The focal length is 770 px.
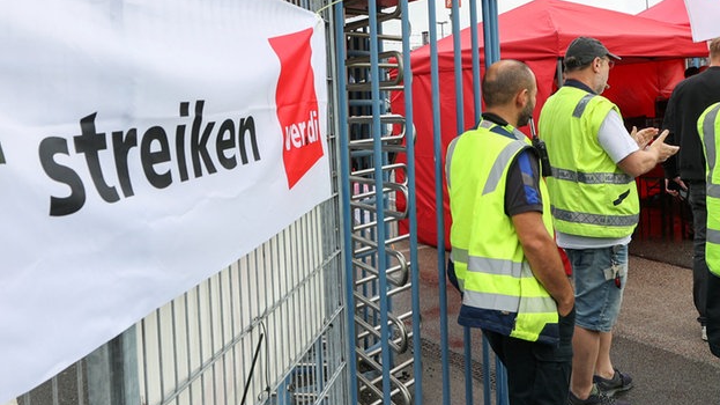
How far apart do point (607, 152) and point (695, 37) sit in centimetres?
111

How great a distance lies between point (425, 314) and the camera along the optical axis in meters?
7.06

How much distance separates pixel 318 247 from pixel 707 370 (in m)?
3.45

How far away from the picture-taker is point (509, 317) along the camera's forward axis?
2994mm

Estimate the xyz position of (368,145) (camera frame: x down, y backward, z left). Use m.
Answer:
(-0.30, -4.14, -0.04)

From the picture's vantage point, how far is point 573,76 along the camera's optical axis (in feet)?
14.3

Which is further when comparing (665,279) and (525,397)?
(665,279)

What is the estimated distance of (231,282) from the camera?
2077 millimetres

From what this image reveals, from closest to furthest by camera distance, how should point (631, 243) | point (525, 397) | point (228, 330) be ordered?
point (228, 330), point (525, 397), point (631, 243)

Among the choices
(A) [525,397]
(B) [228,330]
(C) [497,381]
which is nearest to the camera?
(B) [228,330]

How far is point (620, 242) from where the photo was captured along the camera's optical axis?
4.34m

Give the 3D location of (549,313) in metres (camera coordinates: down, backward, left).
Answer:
(0.42, -2.99, -0.71)

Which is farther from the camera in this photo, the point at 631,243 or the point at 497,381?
the point at 631,243

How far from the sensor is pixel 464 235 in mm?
3113

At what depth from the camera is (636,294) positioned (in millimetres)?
7363

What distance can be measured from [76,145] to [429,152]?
8.03 metres

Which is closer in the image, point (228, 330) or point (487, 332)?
point (228, 330)

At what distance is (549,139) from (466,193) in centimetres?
154

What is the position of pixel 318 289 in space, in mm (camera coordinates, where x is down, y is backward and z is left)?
(345, -3043, 167)

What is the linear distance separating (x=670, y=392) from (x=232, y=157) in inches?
156

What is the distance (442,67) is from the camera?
8624 millimetres

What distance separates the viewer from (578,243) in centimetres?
442

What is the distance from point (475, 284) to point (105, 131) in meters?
1.99
